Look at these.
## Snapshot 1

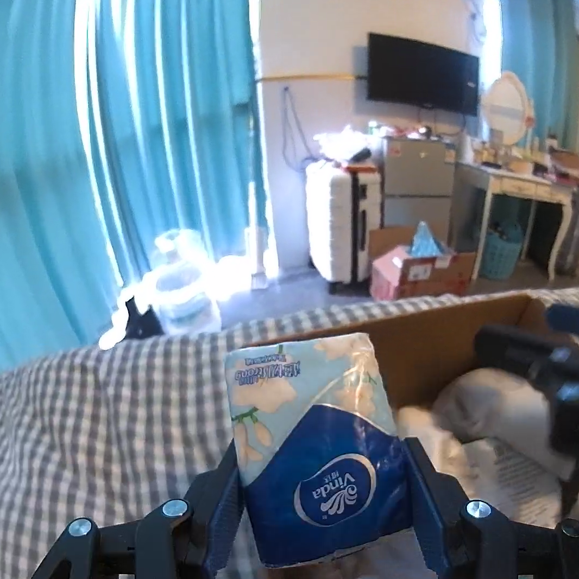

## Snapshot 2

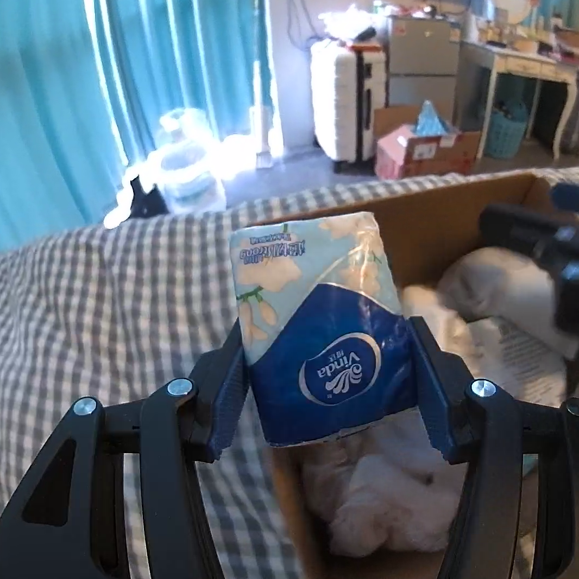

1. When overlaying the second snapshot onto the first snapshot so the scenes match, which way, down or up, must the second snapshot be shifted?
down
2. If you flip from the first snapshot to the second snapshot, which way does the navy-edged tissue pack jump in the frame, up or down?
up
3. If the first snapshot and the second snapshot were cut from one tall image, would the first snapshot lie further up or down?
up
